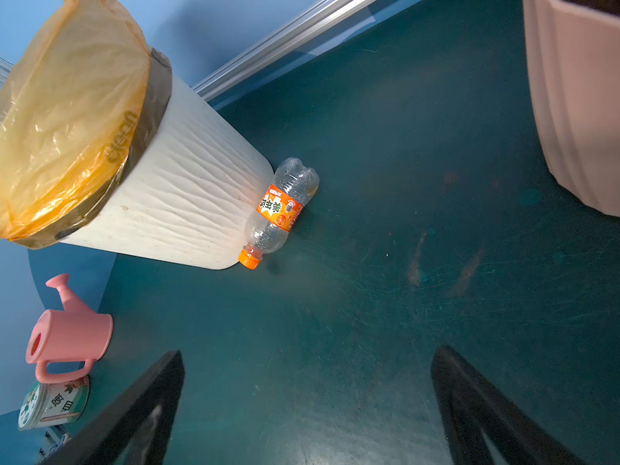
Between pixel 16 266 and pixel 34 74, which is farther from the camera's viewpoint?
pixel 16 266

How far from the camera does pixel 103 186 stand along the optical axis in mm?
236

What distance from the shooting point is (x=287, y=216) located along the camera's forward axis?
0.349 m

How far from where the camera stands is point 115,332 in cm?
58.6

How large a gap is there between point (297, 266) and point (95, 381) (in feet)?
1.832

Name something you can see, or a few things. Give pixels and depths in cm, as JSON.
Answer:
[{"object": "round jar", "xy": [53, 402], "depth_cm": 52.0}, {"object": "pink watering can", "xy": [69, 334], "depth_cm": 52.6}]

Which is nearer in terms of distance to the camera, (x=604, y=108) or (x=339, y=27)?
(x=604, y=108)

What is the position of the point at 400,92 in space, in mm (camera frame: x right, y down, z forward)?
(125, -182, 358)

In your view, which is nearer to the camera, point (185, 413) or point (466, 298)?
point (466, 298)

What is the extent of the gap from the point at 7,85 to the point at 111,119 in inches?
2.49

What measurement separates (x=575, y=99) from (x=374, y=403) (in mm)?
270

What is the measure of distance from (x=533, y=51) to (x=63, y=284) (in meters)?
0.838

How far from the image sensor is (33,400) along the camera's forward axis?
0.505m

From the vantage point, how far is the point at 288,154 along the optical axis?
1.459 feet

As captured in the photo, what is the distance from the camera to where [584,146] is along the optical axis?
173 millimetres

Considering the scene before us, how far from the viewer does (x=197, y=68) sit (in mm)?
549

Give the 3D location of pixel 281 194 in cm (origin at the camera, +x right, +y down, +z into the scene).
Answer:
(-3.9, -4.9, 34.5)

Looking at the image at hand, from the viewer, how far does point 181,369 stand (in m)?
0.100
